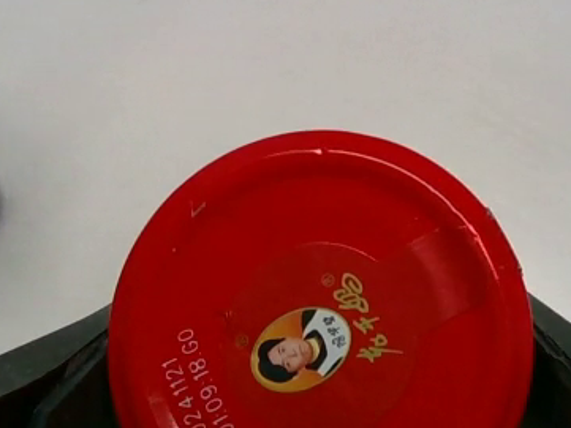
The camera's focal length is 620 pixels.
Estimate depth: the spot at pixel (473, 239). Give it in cm. Number only.
Answer: 9.2
What's the range from the camera to the spot at pixel (413, 215)? Give it in cm. Number only.
Answer: 9.5
What is the true 3D distance from the spot at pixel (412, 294) to the spot at pixel (473, 239)? Give it in cm. Number only.
Answer: 1.3
Work out how far the spot at pixel (472, 41) is from the camera's viewpoint. Give it in cm. Number only.
Answer: 40.0
I want to know how far the spot at pixel (412, 294) is from the camera. Give it in cm. Number only.
Answer: 9.2
What's the range from the camera to the spot at pixel (222, 106)? Give it in cm. Number only.
Answer: 40.7
Work out how far the spot at pixel (2, 108) is from the camera's viewpoint. Give it in cm. Number only.
Answer: 43.1
Find the real distance, not the image one, between the spot at pixel (472, 41) and the spot at pixel (40, 46). Give it in cm. Number only.
Answer: 29.6
